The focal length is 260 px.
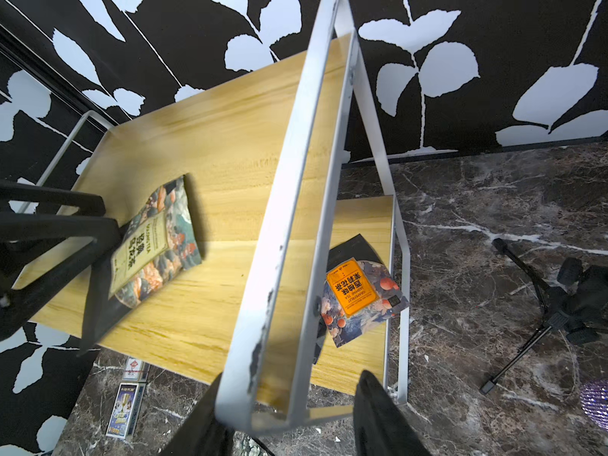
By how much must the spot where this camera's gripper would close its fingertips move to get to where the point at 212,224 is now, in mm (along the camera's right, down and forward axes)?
(-47, -55, 46)

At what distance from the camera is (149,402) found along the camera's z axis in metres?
0.494

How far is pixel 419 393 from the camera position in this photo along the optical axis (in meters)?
0.341

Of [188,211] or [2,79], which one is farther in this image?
[2,79]

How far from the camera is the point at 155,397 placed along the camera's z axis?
493 millimetres

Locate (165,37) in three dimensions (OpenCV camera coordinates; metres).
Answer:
(-0.233, -0.296, 0.422)

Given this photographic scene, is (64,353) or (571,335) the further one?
(64,353)

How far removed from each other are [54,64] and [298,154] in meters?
0.742

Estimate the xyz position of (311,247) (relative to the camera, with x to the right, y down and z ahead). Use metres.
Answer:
(0.003, 0.007, 0.103)

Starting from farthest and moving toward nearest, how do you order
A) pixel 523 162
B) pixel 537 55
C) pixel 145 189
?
pixel 523 162 > pixel 537 55 > pixel 145 189

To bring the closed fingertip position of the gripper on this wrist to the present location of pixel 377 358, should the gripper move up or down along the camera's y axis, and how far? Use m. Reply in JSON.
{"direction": "down", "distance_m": 0.058}

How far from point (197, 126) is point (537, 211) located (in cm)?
45.9

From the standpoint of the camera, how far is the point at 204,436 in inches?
2.37

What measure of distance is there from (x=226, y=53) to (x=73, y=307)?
414 millimetres

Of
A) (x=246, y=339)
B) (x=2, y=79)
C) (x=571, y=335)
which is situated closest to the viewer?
(x=246, y=339)

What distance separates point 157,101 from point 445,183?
603mm

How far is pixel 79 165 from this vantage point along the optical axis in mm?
606

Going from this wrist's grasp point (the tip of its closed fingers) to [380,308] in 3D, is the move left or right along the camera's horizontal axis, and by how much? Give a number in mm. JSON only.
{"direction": "right", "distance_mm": 77}

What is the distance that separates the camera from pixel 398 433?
0.207 ft

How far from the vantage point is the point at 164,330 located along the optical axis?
122 millimetres

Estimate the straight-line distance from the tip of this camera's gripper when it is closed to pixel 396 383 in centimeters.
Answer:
32.6

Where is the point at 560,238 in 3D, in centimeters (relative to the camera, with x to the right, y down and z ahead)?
(34.2, 1.3, 35.9)

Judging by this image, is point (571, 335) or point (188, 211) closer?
point (188, 211)

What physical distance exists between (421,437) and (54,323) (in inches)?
15.75

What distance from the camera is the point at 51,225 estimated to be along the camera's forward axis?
15.4 centimetres

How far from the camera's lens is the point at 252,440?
1.285 ft

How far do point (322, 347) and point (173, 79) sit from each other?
1.729ft
